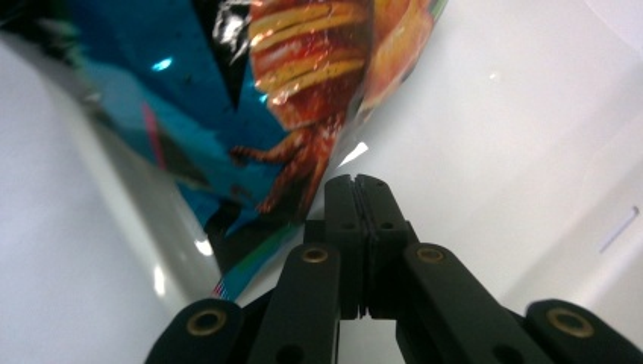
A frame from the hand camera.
pixel (x=420, y=264) vs pixel (x=164, y=243) nearer camera ... Pixel (x=420, y=264).
larger camera distance pixel (x=135, y=322) or pixel (x=479, y=202) ... Pixel (x=479, y=202).
front-most of pixel (x=9, y=170), pixel (x=551, y=193) ... Pixel (x=9, y=170).
